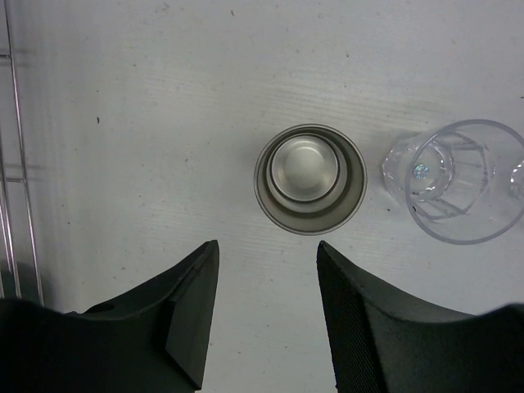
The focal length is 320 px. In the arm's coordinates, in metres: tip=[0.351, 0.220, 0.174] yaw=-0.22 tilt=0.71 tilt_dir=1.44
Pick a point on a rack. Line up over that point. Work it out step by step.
Rack: pixel (6, 214)
Spot straight below the gripper: (277, 201)
Error right in the image: about -0.283 m
Error up in the image: about -0.025 m
Image right, in the arm's axes = (cos(yaw), sin(yaw)) = (cos(-0.22), sin(-0.22)) = (0.976, -0.218)
Image up, in the arm's axes = (-sin(yaw), cos(yaw)) = (0.218, 0.976)
Move = error right * image right + error up * image up = -0.283 * (0.976, -0.218) + (-0.025) * (0.218, 0.976) = (-0.282, 0.037) m
Target = tip + move = (0.351, 0.220) + (-0.282, 0.037) = (0.069, 0.257) m
Length of the move = sqrt((-0.282)^2 + 0.037^2) = 0.284 m
Lined up before the move (within 0.02 m)? 0.284 >= 0.02, so no
